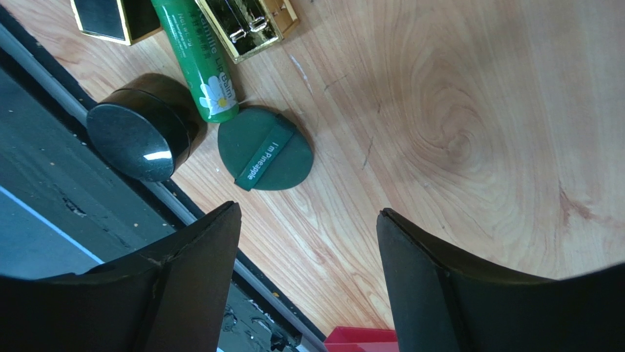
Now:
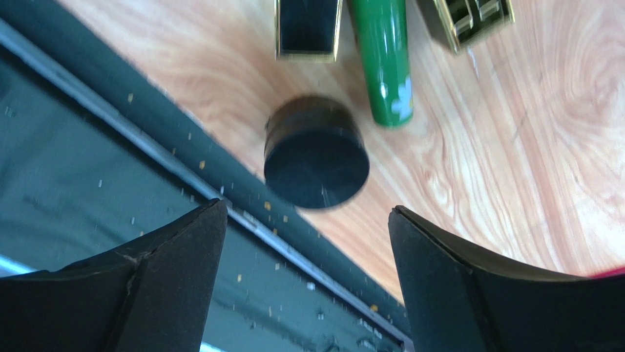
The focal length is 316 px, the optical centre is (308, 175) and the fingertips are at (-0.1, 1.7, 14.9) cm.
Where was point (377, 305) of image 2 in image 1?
[276, 292]
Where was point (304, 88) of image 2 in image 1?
[153, 68]
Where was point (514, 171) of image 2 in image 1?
[372, 200]
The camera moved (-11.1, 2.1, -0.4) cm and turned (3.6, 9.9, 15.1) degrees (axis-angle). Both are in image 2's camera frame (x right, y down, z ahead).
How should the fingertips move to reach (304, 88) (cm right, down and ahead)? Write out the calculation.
Same point in image 1: (153, 68)
Lens distortion: small
Without the rotation = (153, 68) rotated by (-3.6, -9.9, -15.1) degrees = (59, 134)
Shift in x = 59 - 304 = -245 px
Pixels from centre = 59 - 308 = -249 px
Depth = (focal length * move right - pixels from centre * move ahead) / shift = (316 * (-11.1) - (-249) * (-0.4)) / (-245) = (-3507.6 - 99.6) / (-245) = -3607.2 / (-245) = 14.7 cm
Right of the camera = (x - centre x) * depth / focal length = (304 - 308) * 14.7 / 316 = -0.2 cm
Down from the camera = (y - centre y) * depth / focal length = (88 - 175) * 14.7 / 316 = -4.0 cm
From the fingertips = (right, down, depth) - fingertips = (-0.2, -4.0, 14.7) - (-0.1, 1.7, 14.9) = (-0.1, -5.7, -0.2) cm
Between the fingers? no
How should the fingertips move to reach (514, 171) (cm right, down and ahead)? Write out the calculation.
Same point in image 1: (372, 200)
Lens distortion: small
Without the rotation = (372, 200) rotated by (-3.6, -9.9, -15.1) degrees = (324, 209)
Shift in x = 324 - 514 = -190 px
Pixels from centre = 324 - 308 = 16 px
Depth = (focal length * move right - pixels from centre * move ahead) / shift = (316 * (-11.1) - 16 * (-0.4)) / (-190) = (-3507.6 - (-6.4)) / (-190) = -3501.2 / (-190) = 18.4 cm
Right of the camera = (x - centre x) * depth / focal length = (514 - 308) * 18.4 / 316 = 12.0 cm
Down from the camera = (y - centre y) * depth / focal length = (171 - 175) * 18.4 / 316 = -0.2 cm
From the fingertips = (right, down, depth) - fingertips = (12.0, -0.2, 18.4) - (-0.1, 1.7, 14.9) = (12.1, -1.9, 3.5) cm
Between the fingers? no
